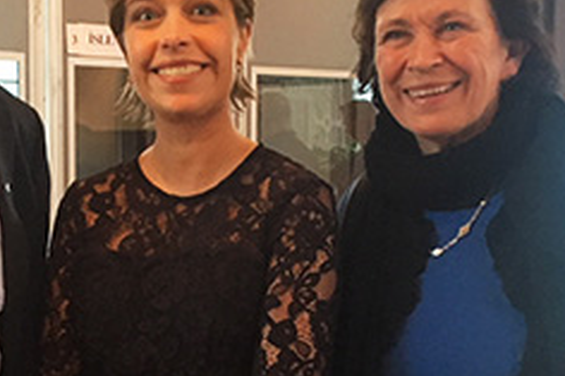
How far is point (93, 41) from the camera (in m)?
3.37
